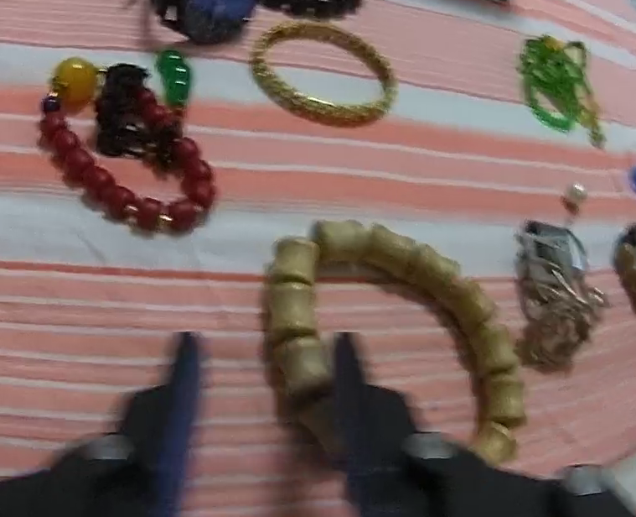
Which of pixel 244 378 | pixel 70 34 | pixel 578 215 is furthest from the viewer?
pixel 578 215

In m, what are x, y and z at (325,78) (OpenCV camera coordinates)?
(0.004, -0.081, 0.225)

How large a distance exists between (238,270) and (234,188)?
3.3cm

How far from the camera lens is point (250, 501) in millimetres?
124

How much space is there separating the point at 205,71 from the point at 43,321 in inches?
4.96

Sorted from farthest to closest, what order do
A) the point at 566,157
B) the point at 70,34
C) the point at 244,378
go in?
the point at 566,157 > the point at 70,34 > the point at 244,378

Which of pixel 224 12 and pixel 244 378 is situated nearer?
pixel 244 378

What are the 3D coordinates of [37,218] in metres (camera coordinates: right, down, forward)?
(-0.088, -0.011, 0.145)

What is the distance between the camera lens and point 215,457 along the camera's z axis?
127 millimetres

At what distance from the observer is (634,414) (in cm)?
17.7

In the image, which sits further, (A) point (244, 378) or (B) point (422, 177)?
(B) point (422, 177)

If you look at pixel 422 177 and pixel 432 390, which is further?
pixel 422 177

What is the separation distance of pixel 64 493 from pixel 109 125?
13.5 cm

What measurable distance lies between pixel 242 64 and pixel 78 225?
0.11m

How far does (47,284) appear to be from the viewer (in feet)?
0.45

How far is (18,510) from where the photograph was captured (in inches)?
2.55

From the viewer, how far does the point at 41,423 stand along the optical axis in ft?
0.38

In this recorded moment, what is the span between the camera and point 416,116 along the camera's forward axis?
230 mm

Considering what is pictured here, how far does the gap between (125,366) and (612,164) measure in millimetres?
279

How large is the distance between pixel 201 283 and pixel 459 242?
3.93 inches

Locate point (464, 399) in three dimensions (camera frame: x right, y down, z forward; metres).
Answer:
(0.048, 0.046, 0.159)

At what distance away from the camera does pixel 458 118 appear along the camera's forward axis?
240 millimetres

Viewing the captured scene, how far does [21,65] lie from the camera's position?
6.92 inches
